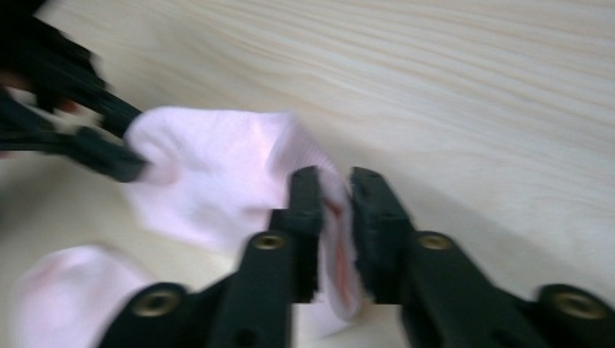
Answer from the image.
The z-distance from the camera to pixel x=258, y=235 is 7.4 centimetres.
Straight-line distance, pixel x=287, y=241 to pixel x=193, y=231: 12.5 centimetres.
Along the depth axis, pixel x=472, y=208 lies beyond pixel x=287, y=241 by 6.2 centimetres.
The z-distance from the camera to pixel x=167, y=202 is 18.7 centimetres.
